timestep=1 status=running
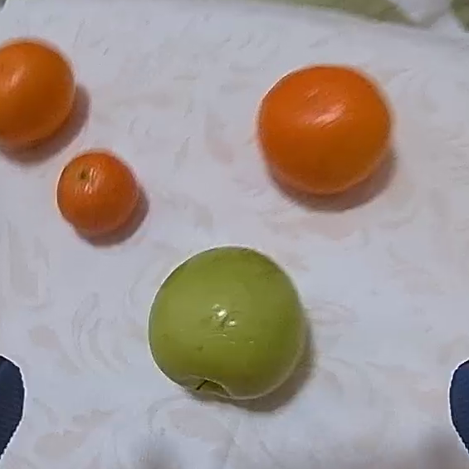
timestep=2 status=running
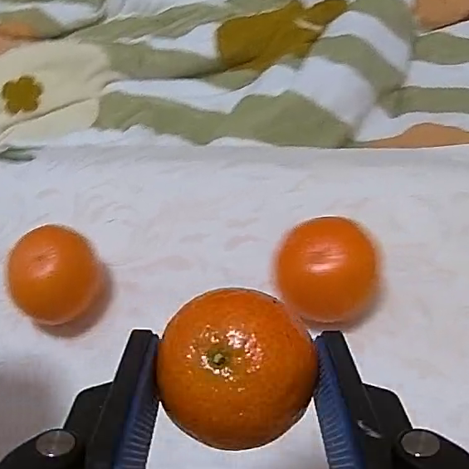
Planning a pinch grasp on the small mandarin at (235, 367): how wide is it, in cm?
About 3.5 cm.
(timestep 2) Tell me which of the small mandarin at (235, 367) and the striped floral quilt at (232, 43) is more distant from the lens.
the striped floral quilt
